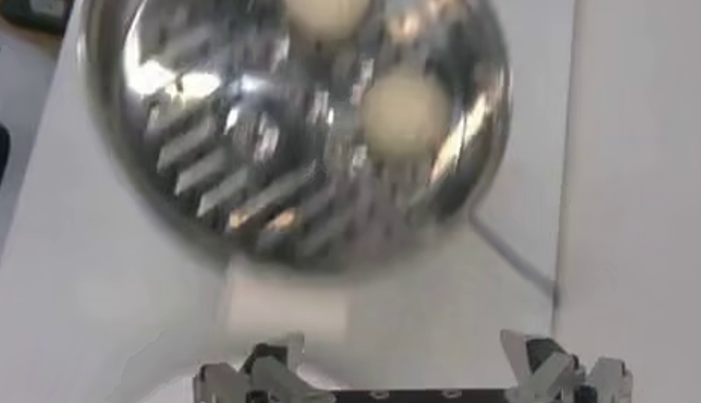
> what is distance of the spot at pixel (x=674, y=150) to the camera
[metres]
Close to 0.651 m.
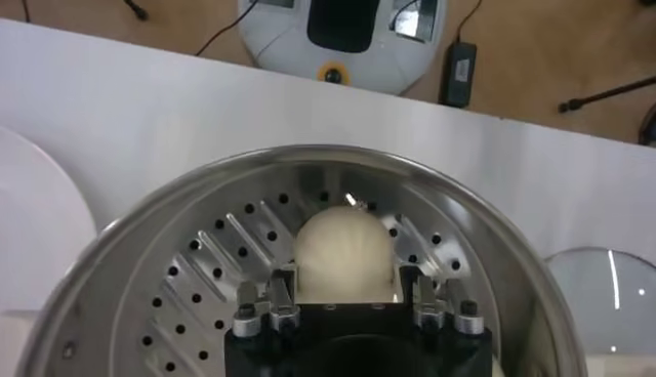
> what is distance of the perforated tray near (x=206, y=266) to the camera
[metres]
Close to 0.234 m.
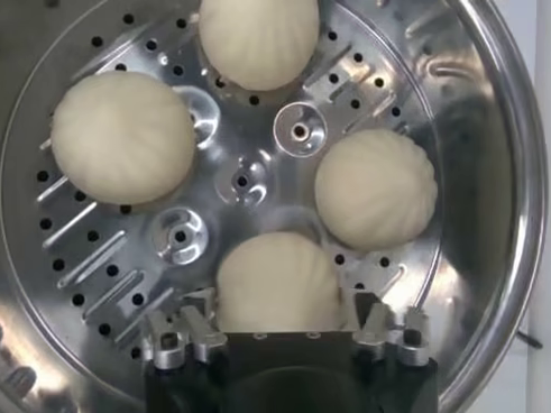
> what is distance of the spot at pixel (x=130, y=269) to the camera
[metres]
Close to 0.207 m.
